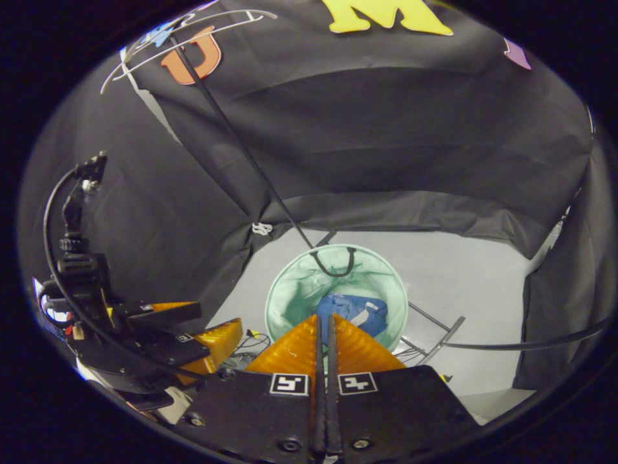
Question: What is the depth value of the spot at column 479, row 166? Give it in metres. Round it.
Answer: Close to 0.55 metres.

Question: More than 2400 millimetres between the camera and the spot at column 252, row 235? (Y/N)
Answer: N.

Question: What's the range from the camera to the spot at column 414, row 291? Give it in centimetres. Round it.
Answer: Close to 72 centimetres.

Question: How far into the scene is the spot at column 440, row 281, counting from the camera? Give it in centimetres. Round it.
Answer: Its depth is about 68 centimetres.

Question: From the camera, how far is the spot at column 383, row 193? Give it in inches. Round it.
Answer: 34 inches.

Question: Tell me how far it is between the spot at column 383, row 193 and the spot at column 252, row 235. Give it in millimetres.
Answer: approx 821 millimetres

